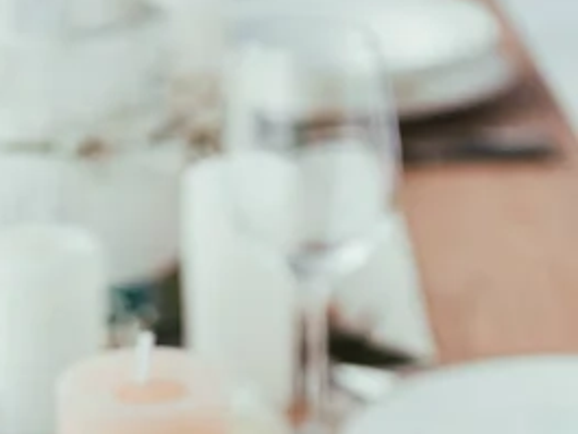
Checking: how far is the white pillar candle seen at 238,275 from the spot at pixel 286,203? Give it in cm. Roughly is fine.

Around 7 cm.

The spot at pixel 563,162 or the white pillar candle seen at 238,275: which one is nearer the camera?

Going with the white pillar candle seen at 238,275.

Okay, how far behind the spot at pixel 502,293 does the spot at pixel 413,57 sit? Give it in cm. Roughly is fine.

That's about 39 cm.

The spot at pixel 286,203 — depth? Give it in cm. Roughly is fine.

I'd say 161 cm.

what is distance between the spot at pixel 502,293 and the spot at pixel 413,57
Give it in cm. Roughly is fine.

It's about 44 cm.

